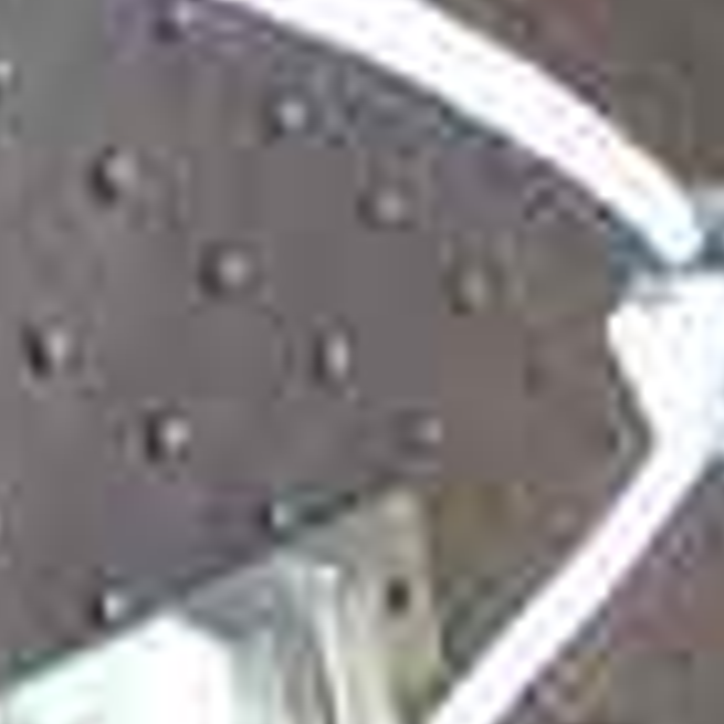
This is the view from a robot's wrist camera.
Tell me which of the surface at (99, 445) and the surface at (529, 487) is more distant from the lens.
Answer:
The farther one is the surface at (529, 487).
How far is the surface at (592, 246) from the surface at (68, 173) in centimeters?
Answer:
About 11.5 centimeters apart.
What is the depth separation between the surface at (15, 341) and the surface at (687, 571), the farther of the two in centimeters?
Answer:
Roughly 8.8 centimeters.
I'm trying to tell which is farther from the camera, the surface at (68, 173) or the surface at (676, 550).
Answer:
It would be the surface at (676, 550).
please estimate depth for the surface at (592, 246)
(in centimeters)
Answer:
It's 23.2 centimeters away.
